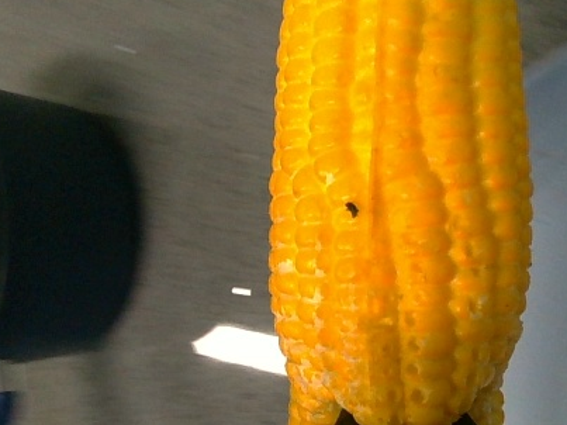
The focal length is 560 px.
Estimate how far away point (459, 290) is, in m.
0.084
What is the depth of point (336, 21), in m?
0.091
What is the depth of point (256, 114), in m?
0.292
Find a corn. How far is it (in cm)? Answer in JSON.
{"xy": [401, 185], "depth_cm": 8.4}
